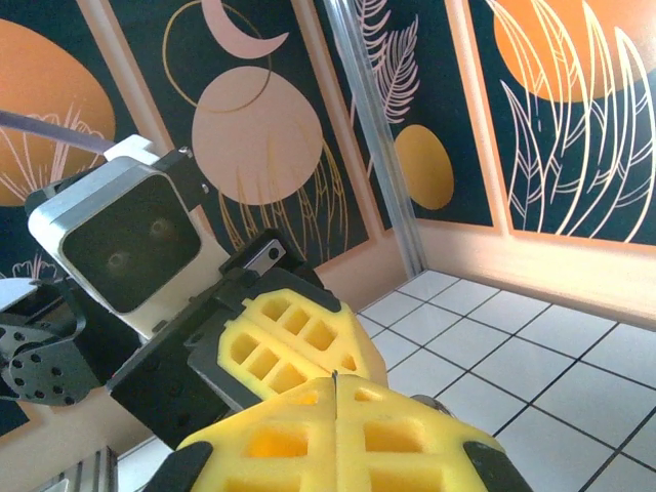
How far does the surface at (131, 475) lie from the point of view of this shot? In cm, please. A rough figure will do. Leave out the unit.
62
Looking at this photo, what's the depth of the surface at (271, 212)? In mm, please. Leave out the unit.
797
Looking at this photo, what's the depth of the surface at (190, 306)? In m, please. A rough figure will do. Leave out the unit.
0.17
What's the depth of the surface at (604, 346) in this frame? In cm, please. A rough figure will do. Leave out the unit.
53
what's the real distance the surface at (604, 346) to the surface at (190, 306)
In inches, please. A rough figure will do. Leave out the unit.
23
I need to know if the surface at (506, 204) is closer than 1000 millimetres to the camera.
Yes
